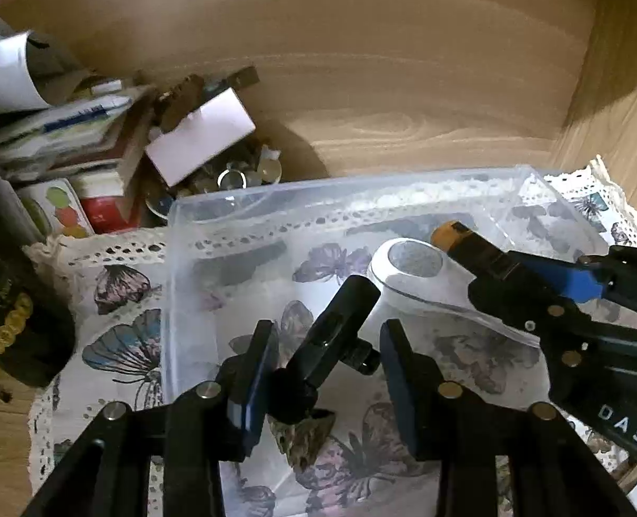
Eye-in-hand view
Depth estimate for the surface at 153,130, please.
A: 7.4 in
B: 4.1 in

A: 7.4 in

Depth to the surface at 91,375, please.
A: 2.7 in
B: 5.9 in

B: 5.9 in

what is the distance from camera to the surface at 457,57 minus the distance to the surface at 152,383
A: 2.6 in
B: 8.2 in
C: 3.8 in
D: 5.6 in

C: 3.8 in

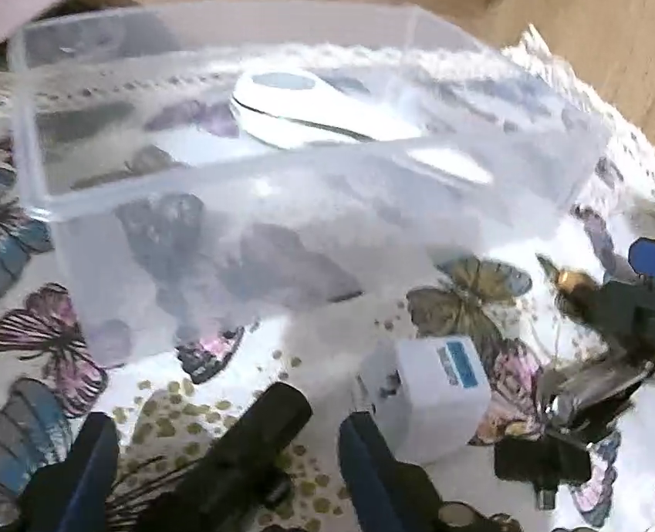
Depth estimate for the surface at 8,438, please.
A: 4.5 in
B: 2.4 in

A: 4.5 in

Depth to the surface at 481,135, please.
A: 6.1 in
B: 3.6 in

A: 6.1 in

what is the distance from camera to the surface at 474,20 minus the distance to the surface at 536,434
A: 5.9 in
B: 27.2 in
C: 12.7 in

C: 12.7 in

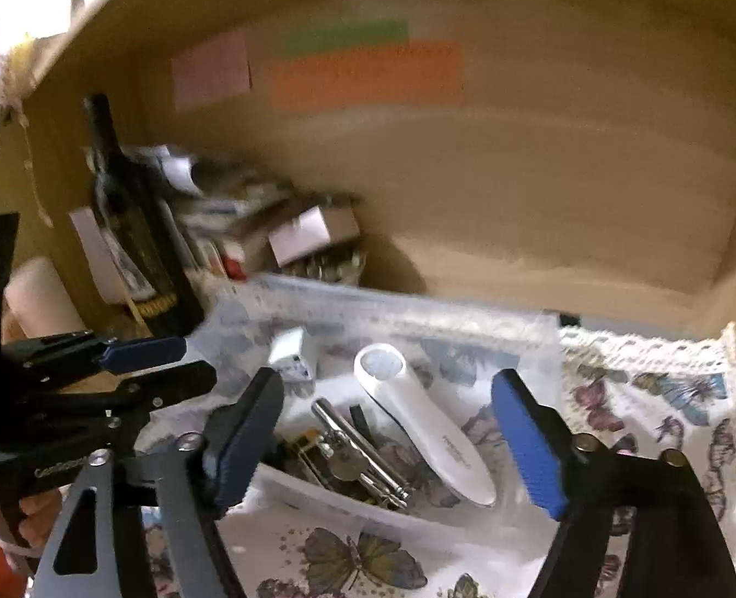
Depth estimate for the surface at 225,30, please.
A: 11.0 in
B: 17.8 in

A: 11.0 in

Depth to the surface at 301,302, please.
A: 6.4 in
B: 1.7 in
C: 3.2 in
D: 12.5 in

D: 12.5 in

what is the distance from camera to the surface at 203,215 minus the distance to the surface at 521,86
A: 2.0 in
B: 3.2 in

B: 3.2 in

